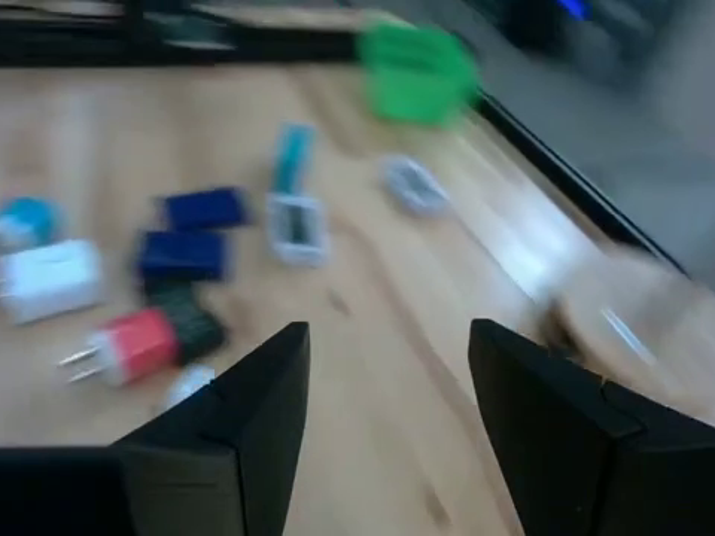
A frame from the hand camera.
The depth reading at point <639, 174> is 2294mm.
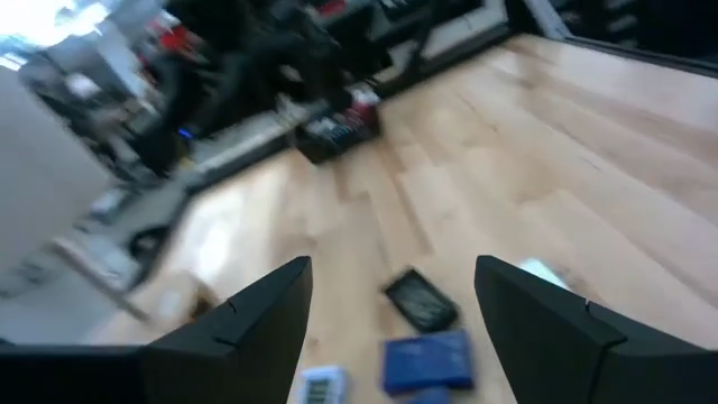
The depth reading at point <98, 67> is 3455mm.
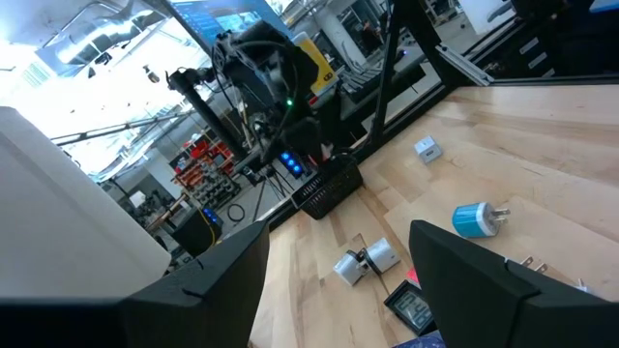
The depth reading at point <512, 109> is 482mm.
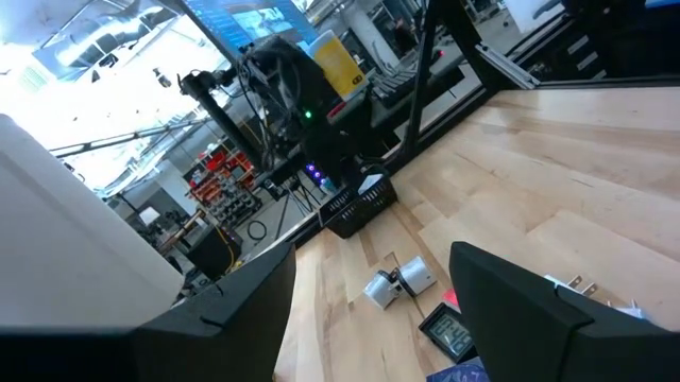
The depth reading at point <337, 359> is 384mm.
